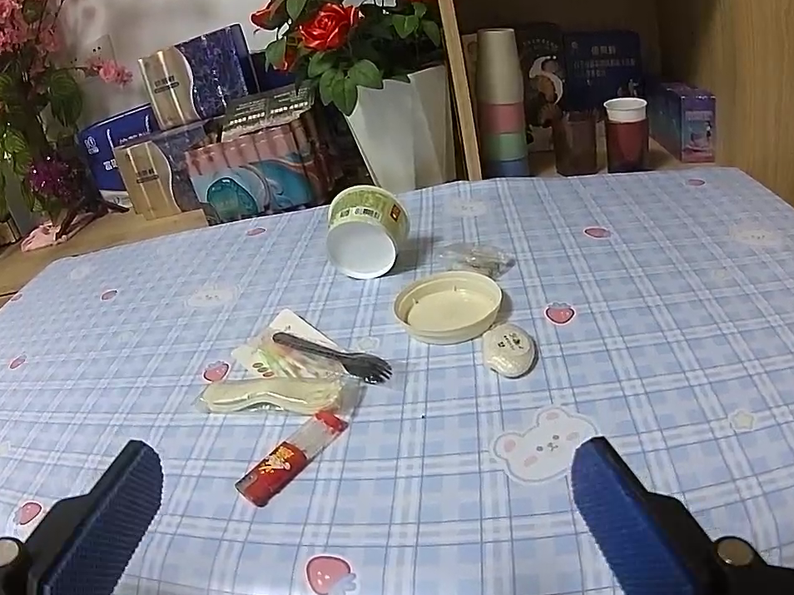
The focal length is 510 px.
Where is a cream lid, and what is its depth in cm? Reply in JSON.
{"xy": [451, 308], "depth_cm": 44.3}
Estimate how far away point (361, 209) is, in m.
0.489
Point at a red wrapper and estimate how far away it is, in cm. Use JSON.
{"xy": [287, 461], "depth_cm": 31.9}
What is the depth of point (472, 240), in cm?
54.7
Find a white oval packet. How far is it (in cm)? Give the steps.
Location: (508, 350)
Edges: (483, 334), (533, 365)
Span in the image = sqrt((533 - 483)^2 + (365 - 334)^2) = 59 px
Real span ≈ 4.4 cm
Depth = focal length * real span / span in the image = 510 * 4.4 / 59 = 38.0 cm
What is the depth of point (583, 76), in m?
0.812
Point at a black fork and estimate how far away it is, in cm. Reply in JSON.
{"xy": [334, 358], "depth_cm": 40.4}
